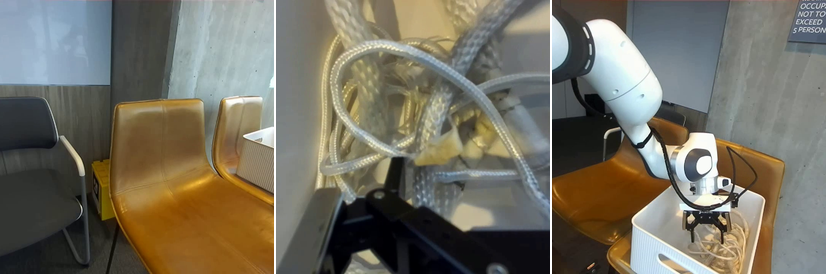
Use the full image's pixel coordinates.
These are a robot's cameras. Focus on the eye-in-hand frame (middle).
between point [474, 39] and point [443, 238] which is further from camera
point [474, 39]
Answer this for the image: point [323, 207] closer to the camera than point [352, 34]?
Yes.
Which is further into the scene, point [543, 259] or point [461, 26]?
point [461, 26]
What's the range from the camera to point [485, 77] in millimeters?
170
